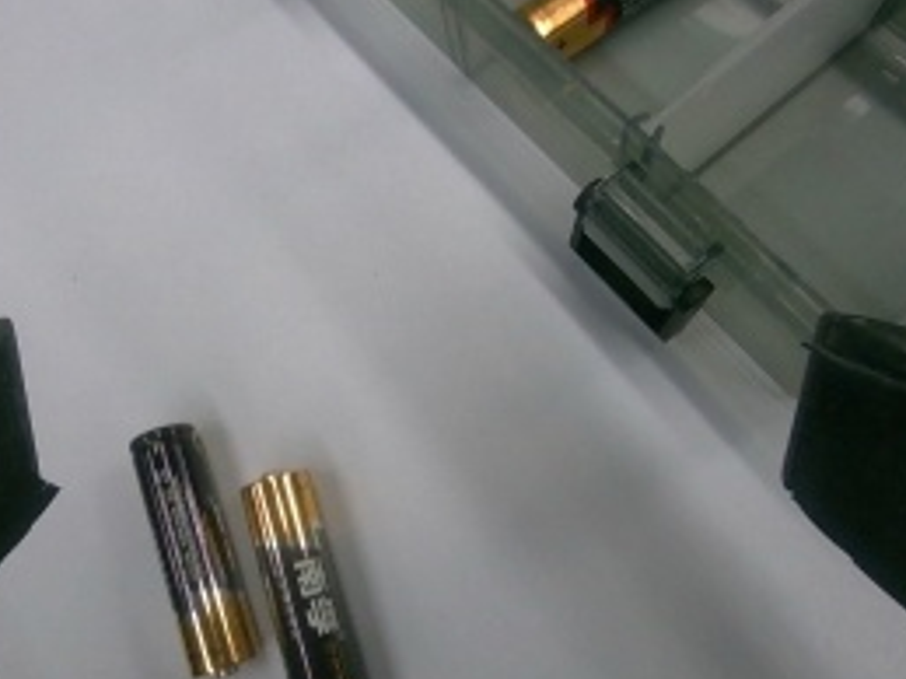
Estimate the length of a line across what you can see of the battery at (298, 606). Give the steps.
True size ≈ 1.3 cm
Opposite edges: (274, 613), (342, 596)
Apparent size = √((342 − 274)² + (613 − 596)²) = 70 px
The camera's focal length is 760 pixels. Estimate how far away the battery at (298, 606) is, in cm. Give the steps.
Depth = focal length × true size / apparent size = 760 × 1.3 / 70 = 14.1 cm
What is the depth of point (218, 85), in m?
0.182
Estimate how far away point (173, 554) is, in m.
0.150
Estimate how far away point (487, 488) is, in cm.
14.9
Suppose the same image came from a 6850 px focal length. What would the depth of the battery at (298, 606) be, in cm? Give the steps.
Depth = focal length × true size / apparent size = 6850 × 1.3 / 70 = 127.2 cm
